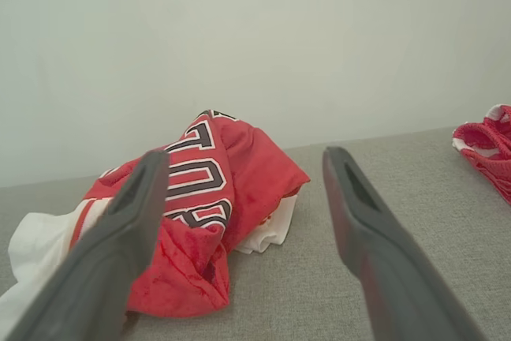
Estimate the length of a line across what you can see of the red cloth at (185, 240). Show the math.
Physical span ≈ 15.7 cm
Opposite edges: (139, 311), (259, 130)
Apparent span = √((259 − 139)² + (311 − 130)²) = 217 px
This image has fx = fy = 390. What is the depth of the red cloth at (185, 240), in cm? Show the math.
Depth = focal length × physical span / apparent span = 390 × 15.7 / 217 = 28.2 cm
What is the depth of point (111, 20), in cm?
59.8
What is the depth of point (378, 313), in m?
0.073
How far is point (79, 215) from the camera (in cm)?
23.7
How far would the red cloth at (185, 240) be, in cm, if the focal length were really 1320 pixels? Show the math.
Depth = focal length × physical span / apparent span = 1320 × 15.7 / 217 = 95.5 cm
